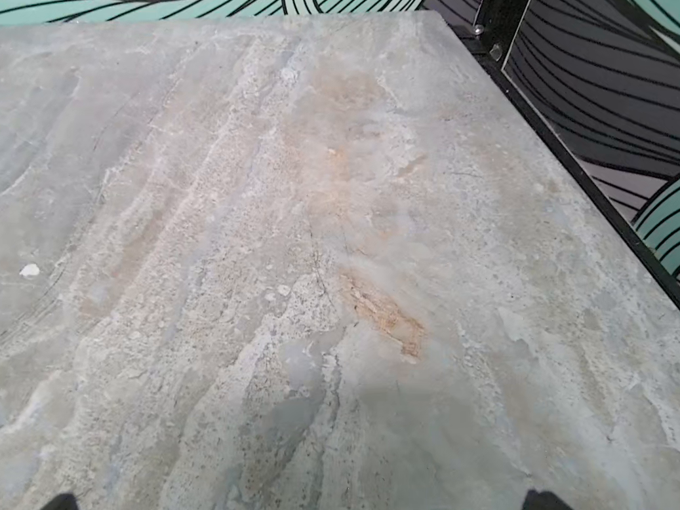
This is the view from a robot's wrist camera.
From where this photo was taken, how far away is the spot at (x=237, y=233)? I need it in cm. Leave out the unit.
23.3
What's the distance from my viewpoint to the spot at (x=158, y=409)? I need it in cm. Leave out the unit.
17.1
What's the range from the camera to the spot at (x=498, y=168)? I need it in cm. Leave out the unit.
29.5
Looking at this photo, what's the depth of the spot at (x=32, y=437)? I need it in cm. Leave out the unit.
15.7
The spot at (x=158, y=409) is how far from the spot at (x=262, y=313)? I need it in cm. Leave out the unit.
6.0
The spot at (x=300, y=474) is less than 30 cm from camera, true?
yep
